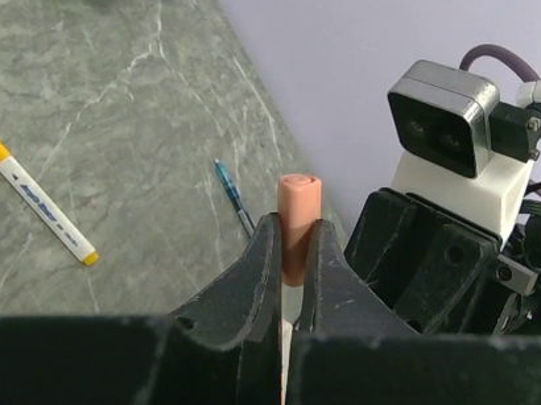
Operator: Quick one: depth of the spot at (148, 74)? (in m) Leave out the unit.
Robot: 0.533
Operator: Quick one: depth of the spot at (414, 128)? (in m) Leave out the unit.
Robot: 0.216
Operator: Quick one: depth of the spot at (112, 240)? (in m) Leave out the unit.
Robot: 0.420
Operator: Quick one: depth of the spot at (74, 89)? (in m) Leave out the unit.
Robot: 0.449
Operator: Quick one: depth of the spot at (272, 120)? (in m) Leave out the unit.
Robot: 0.699
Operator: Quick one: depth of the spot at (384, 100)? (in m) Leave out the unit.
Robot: 0.702
